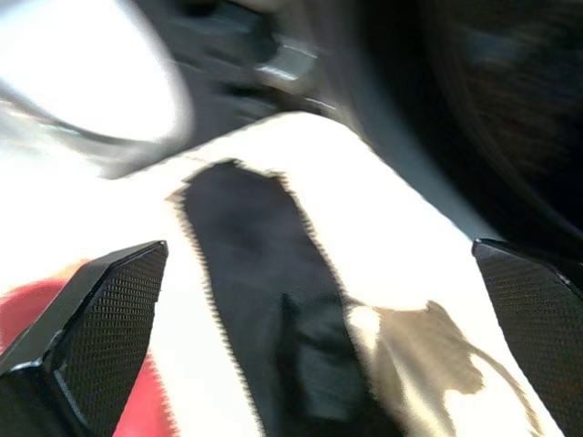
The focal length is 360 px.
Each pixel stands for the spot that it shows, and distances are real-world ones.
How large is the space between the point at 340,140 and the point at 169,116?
0.131 metres

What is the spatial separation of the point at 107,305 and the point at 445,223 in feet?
0.718

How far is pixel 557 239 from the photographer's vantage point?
0.225 meters

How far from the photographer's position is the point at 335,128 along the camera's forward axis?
0.274 metres

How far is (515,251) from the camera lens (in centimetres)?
8.8

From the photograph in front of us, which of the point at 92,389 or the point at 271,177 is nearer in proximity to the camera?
the point at 92,389

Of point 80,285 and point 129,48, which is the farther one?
point 129,48

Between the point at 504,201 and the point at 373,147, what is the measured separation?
0.313 ft

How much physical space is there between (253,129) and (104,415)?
0.793 feet

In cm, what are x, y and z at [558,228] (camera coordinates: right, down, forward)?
(17.3, 0.8, 22.7)

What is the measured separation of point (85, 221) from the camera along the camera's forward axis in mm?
251

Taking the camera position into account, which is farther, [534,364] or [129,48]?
[129,48]

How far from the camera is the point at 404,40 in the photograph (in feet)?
0.662

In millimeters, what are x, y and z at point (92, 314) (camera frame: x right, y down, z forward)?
(-39, 19, 69)

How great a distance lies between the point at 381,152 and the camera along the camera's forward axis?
0.806 ft

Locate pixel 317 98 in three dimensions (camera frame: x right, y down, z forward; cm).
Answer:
(1.9, -8.3, 25.0)

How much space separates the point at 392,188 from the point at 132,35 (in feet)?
0.636

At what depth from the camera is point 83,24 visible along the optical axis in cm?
21.2

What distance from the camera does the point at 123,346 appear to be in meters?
0.080

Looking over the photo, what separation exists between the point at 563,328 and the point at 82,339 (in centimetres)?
9.5

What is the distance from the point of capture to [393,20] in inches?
7.39
